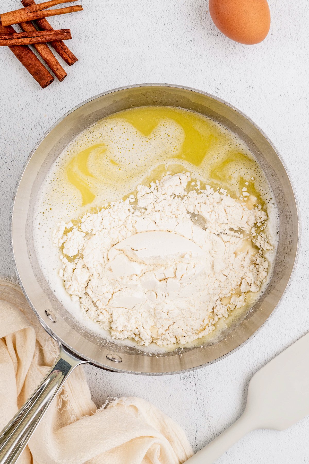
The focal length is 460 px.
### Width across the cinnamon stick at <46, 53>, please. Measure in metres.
about 0.009 m

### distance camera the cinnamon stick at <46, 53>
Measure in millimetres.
about 346 mm

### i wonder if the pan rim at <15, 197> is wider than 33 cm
no

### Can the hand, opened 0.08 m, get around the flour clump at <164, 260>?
no

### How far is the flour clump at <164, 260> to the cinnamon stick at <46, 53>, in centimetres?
about 18.0 cm

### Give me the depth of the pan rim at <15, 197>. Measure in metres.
about 0.314 m

